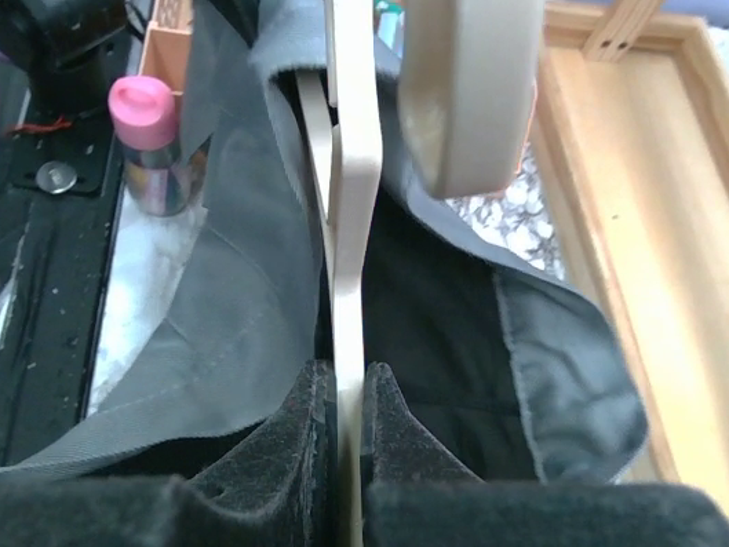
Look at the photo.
Which one's further back, the spot at (714,323) or the spot at (159,171)?
Answer:
The spot at (714,323)
please estimate depth for the spot at (674,150)
(Unit: cm)
Answer:
About 65.0 cm
From this vantage point, how far off is the spot at (48,267), in cm?
Answer:
About 46.8 cm
Can you tell if the spot at (520,287) is closer to the camera than the spot at (139,427)? Return a boolean.
Answer:
False
